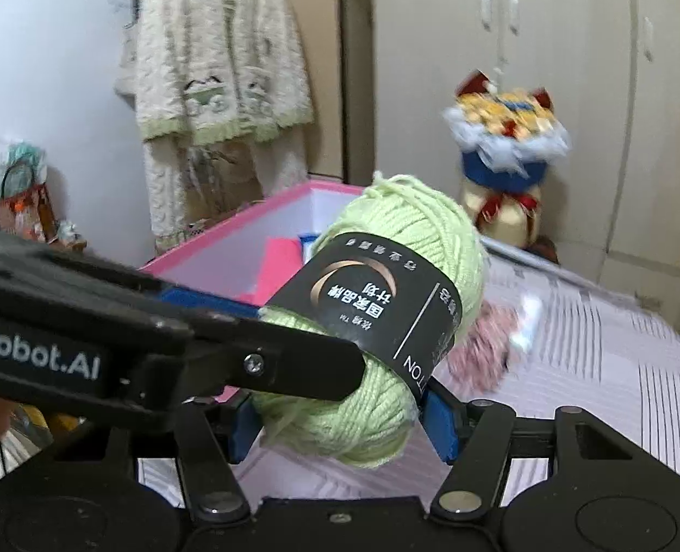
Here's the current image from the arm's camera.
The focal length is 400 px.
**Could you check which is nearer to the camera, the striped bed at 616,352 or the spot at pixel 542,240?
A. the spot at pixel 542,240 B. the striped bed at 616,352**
B. the striped bed at 616,352

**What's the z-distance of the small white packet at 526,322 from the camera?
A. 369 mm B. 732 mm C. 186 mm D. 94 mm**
A. 369 mm

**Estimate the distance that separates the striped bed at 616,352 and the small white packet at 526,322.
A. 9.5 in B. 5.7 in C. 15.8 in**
B. 5.7 in

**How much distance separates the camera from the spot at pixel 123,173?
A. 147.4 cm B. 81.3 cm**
A. 147.4 cm

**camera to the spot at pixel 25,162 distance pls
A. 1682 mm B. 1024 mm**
B. 1024 mm

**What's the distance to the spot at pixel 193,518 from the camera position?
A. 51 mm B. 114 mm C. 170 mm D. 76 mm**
A. 51 mm

